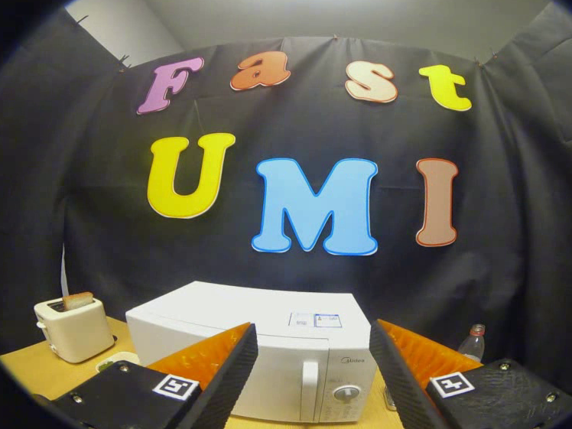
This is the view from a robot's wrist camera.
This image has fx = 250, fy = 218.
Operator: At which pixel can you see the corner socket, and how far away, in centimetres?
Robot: No corner socket visible.
Operator: Tell me the distance from the viewpoint to the spot at pixel (364, 194). (in centimetres) Round it.
Robot: 65
